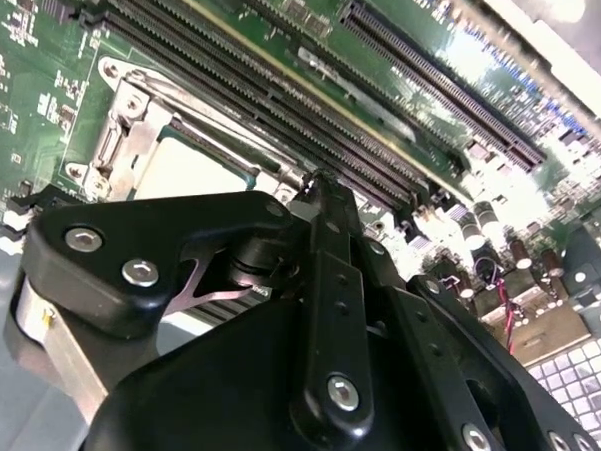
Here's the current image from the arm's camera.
Looking through the camera, the surface at (x=2, y=449) is about 15.8 centimeters away.
Looking through the camera, the surface at (x=501, y=180) is about 16.0 centimeters away.
Looking through the camera, the surface at (x=477, y=285) is about 19.8 centimeters away.
Looking through the camera, the surface at (x=295, y=220) is about 11.6 centimeters away.
Looking through the camera, the surface at (x=100, y=78) is about 15.0 centimeters away.
